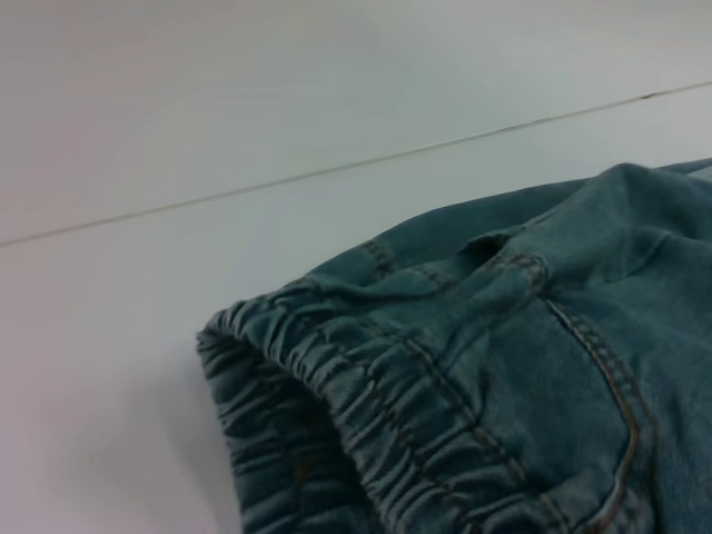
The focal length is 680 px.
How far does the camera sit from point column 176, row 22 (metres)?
About 0.624 metres.
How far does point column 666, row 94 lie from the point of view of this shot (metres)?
About 0.528 metres.
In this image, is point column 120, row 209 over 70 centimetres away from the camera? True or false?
False.
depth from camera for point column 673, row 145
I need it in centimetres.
About 45.9 centimetres.
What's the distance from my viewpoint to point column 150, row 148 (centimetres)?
About 42.9 centimetres.
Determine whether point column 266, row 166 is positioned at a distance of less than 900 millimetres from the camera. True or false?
True.
